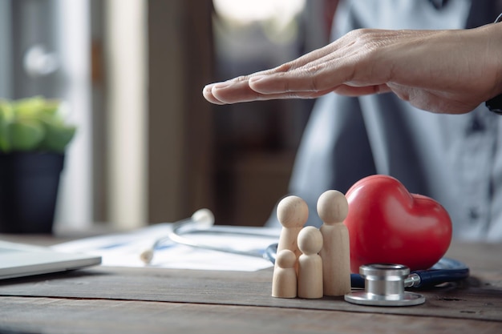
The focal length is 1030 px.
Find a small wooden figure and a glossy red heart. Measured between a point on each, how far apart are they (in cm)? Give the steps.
Small wooden figure: at (334, 243), depth ≈ 61.9 cm
Glossy red heart: at (394, 225), depth ≈ 66.0 cm
Difference across the image ≈ 4.3 cm
Depth difference = 66.0 - 61.9 = 4.1 cm
Straight-line distance = sqrt(difference across the image^2 + depth difference^2) = sqrt(4.3^2 + 4.1^2) = 5.9 cm
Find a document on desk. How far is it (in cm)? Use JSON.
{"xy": [179, 252], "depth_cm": 83.6}
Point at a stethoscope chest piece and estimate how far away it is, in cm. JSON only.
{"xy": [384, 287], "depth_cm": 59.8}
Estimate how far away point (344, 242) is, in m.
0.620
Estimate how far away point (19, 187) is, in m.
0.996
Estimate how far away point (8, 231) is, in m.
1.012
